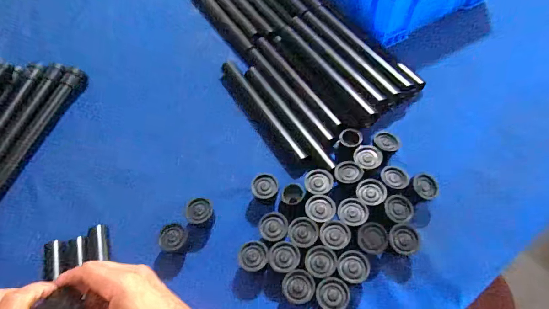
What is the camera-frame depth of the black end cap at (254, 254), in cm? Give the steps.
Edges: (253, 240), (253, 272)
Physical size parallel to the image plane ≈ 3.8 cm
Size in pixels = 272 - 240 = 32 px
Focal length ≈ 360 px
Depth = focal length * physical size / size in pixels = 360 * 3.8 / 32 = 42.8 cm
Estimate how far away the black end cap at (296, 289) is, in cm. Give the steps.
Edges: (298, 269), (298, 304)
Physical size parallel to the image plane ≈ 4.0 cm
Size in pixels = 304 - 269 = 35 px
Depth = focal length * physical size / size in pixels = 360 * 4.0 / 35 = 41.1 cm
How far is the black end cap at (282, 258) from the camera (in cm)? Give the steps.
Edges: (267, 257), (300, 257)
Physical size parallel to the image plane ≈ 3.9 cm
Size in pixels = 300 - 267 = 33 px
Depth = focal length * physical size / size in pixels = 360 * 3.9 / 33 = 42.5 cm
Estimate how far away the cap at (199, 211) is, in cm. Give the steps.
Edges: (185, 211), (213, 211)
Physical size parallel to the image plane ≈ 3.6 cm
Size in pixels = 213 - 185 = 28 px
Depth = focal length * physical size / size in pixels = 360 * 3.6 / 28 = 46.3 cm
